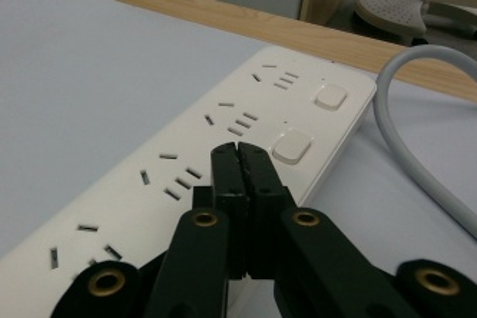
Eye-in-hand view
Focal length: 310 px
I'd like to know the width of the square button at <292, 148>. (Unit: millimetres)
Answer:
12
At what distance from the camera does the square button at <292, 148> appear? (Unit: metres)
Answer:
0.129
